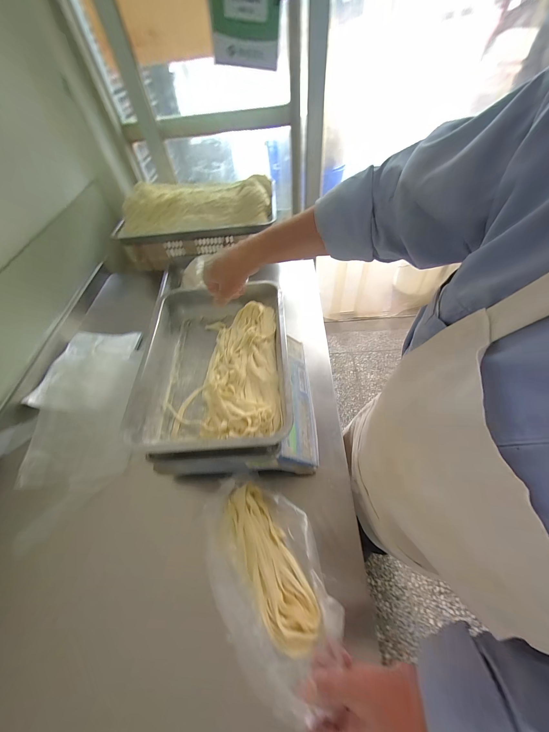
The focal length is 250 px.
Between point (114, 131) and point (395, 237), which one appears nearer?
point (395, 237)

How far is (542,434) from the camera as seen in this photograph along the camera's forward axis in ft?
0.47

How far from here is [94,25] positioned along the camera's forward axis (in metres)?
0.82

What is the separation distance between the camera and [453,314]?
0.21m

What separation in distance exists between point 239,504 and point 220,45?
1225 millimetres

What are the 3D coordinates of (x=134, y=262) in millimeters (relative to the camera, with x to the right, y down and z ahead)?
(-565, -421, 1030)

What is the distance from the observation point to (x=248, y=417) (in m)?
0.44

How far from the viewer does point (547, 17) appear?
1148mm

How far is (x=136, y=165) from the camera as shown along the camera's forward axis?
1.11 metres

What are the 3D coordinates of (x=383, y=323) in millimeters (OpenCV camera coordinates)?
(762, -296, 1775)

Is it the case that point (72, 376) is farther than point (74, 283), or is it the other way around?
point (74, 283)

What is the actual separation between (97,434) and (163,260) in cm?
67.0

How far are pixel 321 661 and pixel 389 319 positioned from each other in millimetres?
1814

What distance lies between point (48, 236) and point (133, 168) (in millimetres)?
551

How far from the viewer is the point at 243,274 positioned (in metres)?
0.37

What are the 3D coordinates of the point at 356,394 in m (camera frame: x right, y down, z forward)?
(0.476, 0.165, 1.467)

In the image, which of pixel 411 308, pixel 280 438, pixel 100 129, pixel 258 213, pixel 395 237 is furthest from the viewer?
pixel 411 308

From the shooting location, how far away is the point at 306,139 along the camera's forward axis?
1.04 metres

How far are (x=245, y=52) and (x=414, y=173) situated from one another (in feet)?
3.00

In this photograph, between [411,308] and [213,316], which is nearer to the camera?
[213,316]

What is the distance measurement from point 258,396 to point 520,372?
0.36 m

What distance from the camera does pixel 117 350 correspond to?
28.04 inches

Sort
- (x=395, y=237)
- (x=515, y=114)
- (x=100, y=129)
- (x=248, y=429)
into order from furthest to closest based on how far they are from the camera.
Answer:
(x=100, y=129) → (x=248, y=429) → (x=395, y=237) → (x=515, y=114)
